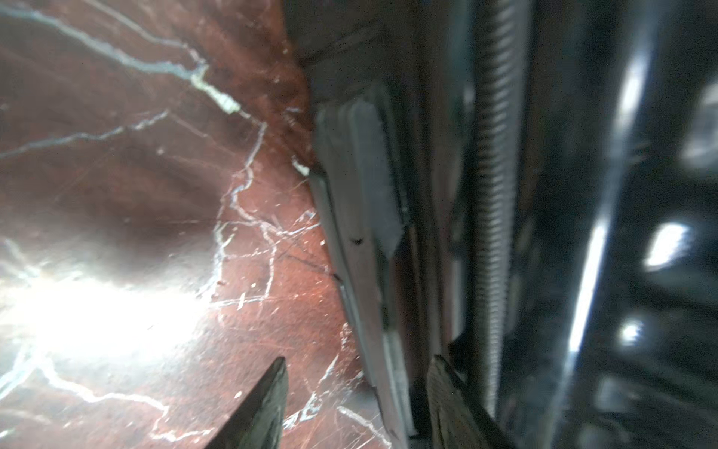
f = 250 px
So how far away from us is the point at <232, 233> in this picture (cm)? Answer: I'd say 13.3 centimetres.
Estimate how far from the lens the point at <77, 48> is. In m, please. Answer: Depth: 0.086 metres.
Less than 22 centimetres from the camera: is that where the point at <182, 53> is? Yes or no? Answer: yes
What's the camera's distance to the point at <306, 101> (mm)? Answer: Its depth is about 141 millimetres.
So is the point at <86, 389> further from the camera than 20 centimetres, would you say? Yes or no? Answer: no
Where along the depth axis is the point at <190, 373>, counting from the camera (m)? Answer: That's 0.136 metres.
